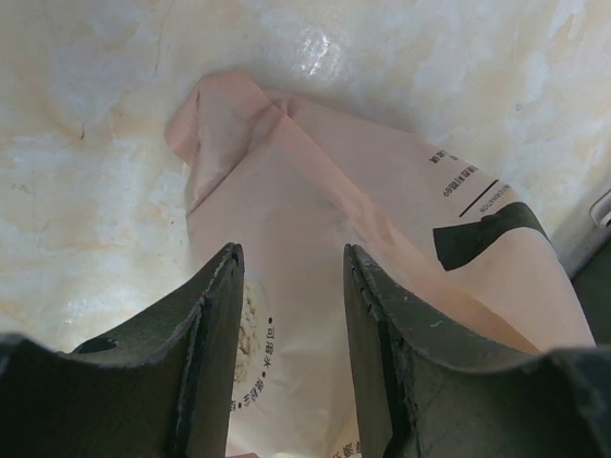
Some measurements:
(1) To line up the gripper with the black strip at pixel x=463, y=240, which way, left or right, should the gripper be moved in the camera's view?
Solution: right
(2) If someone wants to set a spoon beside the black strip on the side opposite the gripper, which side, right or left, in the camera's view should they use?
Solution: right
